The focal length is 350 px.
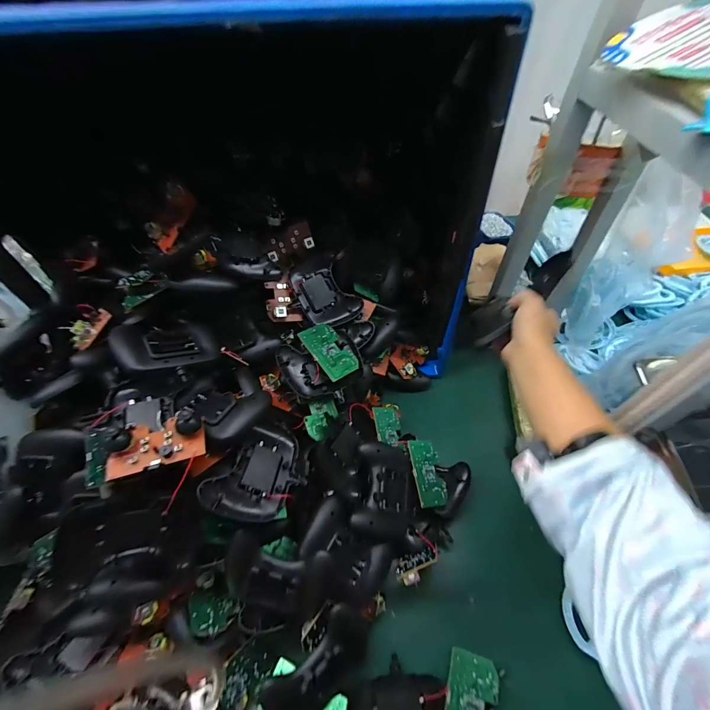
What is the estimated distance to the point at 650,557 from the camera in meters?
0.230

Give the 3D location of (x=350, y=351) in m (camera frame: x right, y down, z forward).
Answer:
(-0.007, -0.005, 0.533)

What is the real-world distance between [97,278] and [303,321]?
33.6cm

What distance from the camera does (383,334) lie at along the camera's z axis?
584 mm

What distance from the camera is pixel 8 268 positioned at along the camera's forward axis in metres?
0.481

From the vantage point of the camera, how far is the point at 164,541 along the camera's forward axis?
36.6cm

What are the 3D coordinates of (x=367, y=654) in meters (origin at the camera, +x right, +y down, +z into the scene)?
(0.015, 0.364, 0.428)

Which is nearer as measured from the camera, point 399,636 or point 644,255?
point 399,636

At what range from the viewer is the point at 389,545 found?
18.40 inches

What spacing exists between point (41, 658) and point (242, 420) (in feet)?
1.174

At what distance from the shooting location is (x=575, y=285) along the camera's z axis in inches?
26.98

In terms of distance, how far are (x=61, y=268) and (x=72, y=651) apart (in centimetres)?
52.3

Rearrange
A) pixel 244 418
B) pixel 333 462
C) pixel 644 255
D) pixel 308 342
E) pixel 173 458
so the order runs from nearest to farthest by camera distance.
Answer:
pixel 173 458 → pixel 244 418 → pixel 333 462 → pixel 308 342 → pixel 644 255

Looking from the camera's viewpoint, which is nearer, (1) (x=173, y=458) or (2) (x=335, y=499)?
(1) (x=173, y=458)

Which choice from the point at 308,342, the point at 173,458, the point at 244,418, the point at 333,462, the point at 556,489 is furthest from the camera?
the point at 308,342

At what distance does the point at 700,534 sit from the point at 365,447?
335 mm

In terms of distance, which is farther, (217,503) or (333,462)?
(333,462)

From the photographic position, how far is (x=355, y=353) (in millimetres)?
550

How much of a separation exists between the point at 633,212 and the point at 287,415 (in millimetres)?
645

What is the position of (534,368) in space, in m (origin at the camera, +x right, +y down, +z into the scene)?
(0.191, 0.014, 0.374)

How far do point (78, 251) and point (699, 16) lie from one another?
826 millimetres

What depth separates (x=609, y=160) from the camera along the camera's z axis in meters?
0.505

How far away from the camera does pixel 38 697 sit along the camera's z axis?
385mm
